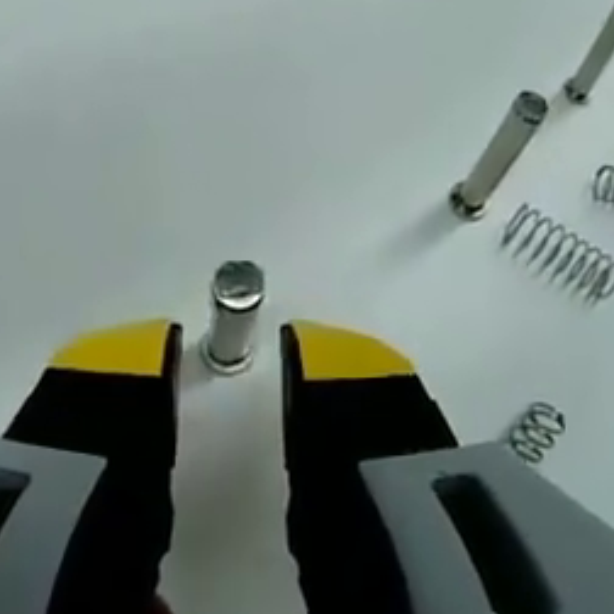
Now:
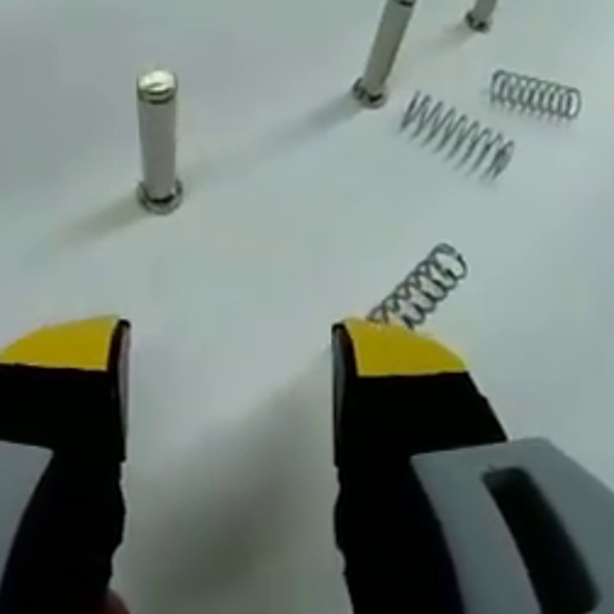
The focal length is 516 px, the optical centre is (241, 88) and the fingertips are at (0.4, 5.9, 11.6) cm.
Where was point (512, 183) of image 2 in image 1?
out of view
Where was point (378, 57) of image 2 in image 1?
[487, 168]
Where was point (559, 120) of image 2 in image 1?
out of view
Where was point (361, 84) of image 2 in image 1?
[460, 191]
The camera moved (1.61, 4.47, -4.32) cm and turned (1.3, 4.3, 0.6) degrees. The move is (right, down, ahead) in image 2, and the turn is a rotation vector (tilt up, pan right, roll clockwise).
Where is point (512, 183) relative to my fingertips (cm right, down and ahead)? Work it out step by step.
In image 1: out of view, so can't triangulate
Estimated depth ≈ 20.2 cm
Right of the camera ≈ 12.0 cm
Down from the camera ≈ 4.2 cm
Offset = (right, down, depth) - fingertips = (12.0, 4.2, 20.2) - (0.4, 5.9, 11.6) = (11.6, -1.7, 8.6) cm
Would the fingertips close on that exact spot? no
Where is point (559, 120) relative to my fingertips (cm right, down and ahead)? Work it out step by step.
In image 1: out of view, so can't triangulate
Estimated depth ≈ 23.3 cm
Right of the camera ≈ 16.6 cm
Down from the camera ≈ 1.7 cm
Offset = (right, down, depth) - fingertips = (16.6, 1.7, 23.3) - (0.4, 5.9, 11.6) = (16.2, -4.2, 11.7) cm
Would the fingertips close on that exact spot? no
